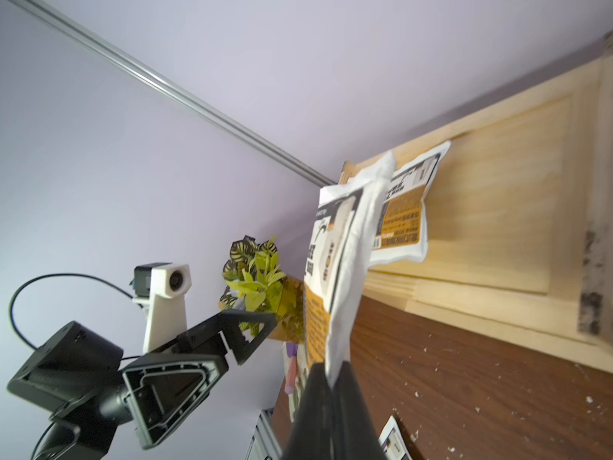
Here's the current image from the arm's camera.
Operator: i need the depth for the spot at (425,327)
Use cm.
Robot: 44.2
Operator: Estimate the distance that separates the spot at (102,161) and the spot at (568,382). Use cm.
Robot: 98.4
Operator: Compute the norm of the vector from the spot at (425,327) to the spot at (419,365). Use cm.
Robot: 5.8
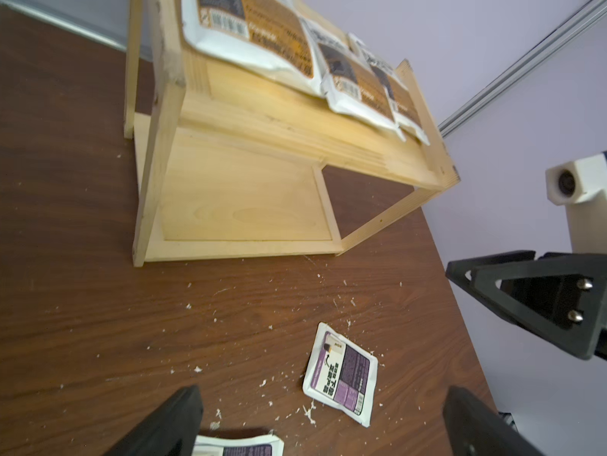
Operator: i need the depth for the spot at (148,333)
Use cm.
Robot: 27.0
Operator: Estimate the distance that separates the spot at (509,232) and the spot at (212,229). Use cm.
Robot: 67.5
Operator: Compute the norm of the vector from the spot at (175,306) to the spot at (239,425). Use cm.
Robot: 14.4
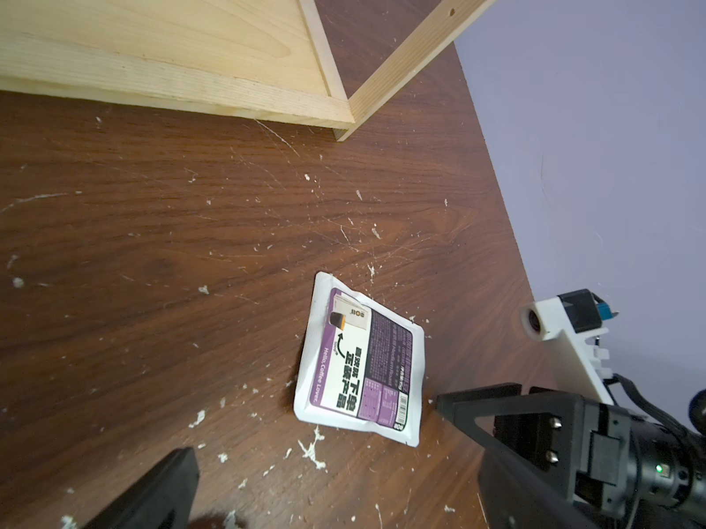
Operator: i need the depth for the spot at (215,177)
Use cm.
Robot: 18.2
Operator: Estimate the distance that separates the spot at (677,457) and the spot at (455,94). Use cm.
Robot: 47.7
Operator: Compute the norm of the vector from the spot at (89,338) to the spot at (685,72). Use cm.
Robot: 69.9
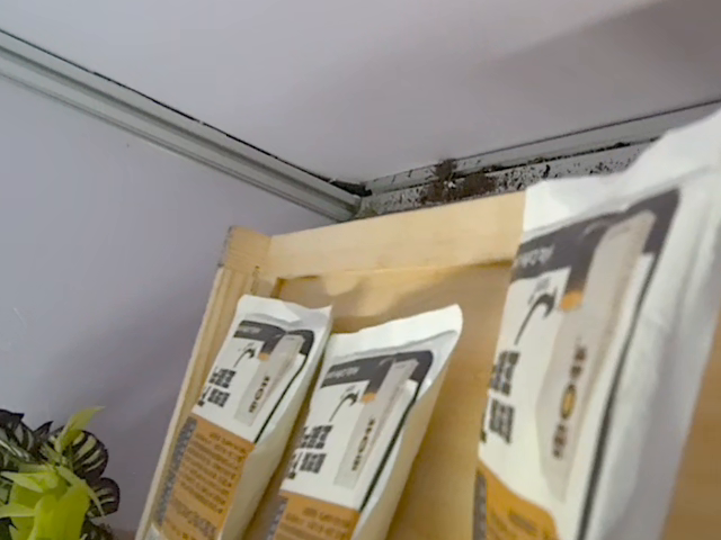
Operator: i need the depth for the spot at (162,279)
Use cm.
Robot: 83.2
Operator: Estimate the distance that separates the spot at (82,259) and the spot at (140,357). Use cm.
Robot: 10.2
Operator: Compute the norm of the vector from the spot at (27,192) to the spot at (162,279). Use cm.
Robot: 13.5
